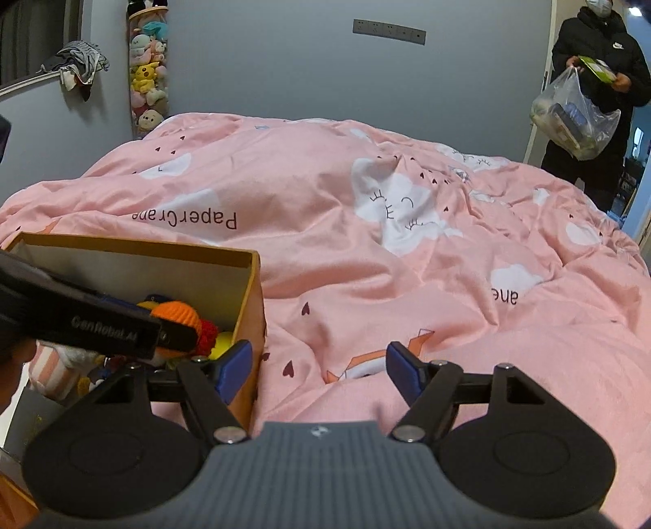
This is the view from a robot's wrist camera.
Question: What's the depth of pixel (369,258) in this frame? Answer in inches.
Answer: Approximately 14.1 inches.

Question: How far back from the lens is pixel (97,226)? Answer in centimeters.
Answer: I'd say 34.8 centimeters.

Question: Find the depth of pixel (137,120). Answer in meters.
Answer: It's 1.562 meters away.

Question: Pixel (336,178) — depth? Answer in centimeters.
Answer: The depth is 41.3 centimeters.

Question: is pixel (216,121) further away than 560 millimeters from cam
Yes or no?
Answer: Yes.

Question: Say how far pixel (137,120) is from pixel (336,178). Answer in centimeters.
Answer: Roughly 191.8 centimeters in a straight line.

